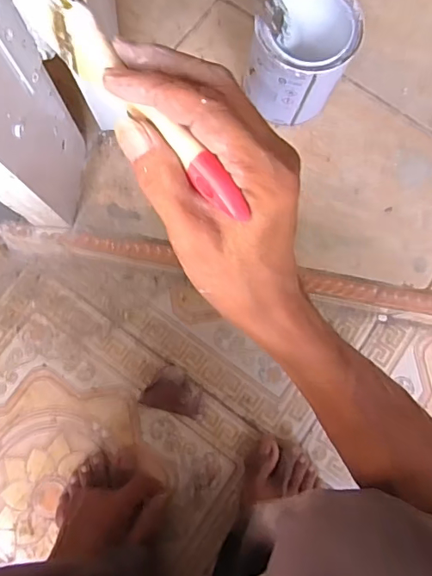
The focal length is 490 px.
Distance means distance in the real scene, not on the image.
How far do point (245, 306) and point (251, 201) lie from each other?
57 millimetres

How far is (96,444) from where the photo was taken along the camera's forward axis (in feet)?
1.94

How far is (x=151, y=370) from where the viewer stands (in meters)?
0.60

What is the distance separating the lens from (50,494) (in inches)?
23.04

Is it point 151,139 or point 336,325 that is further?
point 336,325

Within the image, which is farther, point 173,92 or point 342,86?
point 342,86

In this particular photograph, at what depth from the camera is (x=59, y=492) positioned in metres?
0.59

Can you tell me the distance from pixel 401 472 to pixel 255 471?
0.946 ft

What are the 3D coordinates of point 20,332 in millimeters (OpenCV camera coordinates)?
(-244, 50, 597)

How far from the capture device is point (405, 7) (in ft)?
1.95

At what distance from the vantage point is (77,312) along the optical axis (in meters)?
0.60

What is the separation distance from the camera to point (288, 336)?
0.26 m

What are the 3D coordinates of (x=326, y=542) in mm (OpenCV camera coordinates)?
(43, 100, 215)

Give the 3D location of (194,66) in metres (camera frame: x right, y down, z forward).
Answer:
(-0.010, -0.100, 0.207)

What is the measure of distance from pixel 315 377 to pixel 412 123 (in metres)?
0.42

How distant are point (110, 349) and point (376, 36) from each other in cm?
51.3

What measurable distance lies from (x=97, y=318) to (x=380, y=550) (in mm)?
456

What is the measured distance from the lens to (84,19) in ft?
0.65

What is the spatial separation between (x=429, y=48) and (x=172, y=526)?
2.117 feet

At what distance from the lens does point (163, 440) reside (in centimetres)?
59.7
